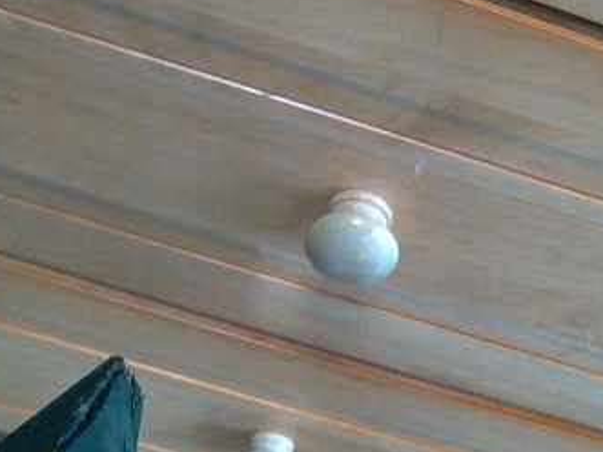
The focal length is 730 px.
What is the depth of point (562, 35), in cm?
15.6
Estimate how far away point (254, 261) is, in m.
0.23
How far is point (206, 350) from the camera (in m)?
0.27
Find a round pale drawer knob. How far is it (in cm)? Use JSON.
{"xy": [350, 245], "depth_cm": 18.8}
